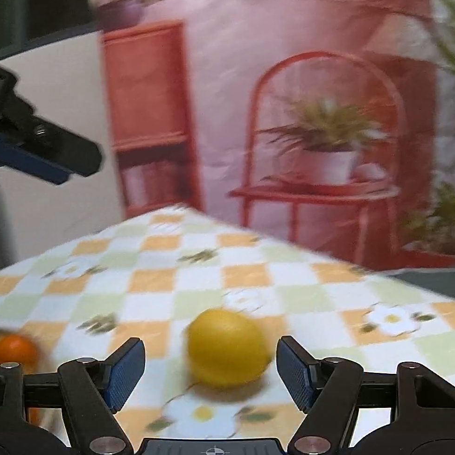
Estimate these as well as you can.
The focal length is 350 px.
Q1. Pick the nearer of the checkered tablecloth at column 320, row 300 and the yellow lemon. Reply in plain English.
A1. The nearer one is the yellow lemon.

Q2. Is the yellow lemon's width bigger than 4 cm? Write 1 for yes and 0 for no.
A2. 1

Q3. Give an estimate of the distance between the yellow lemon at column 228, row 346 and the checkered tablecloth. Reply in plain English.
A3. Close to 15.6 cm.

